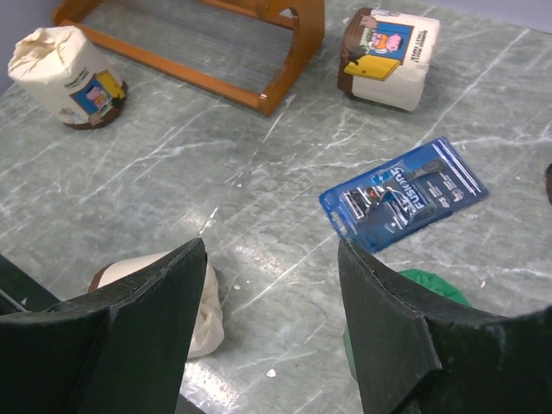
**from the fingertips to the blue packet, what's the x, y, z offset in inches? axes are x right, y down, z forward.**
(7.0, -1.6, 10.7)

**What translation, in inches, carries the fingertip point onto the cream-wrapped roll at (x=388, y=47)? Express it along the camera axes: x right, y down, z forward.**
(5.4, -8.5, 10.7)

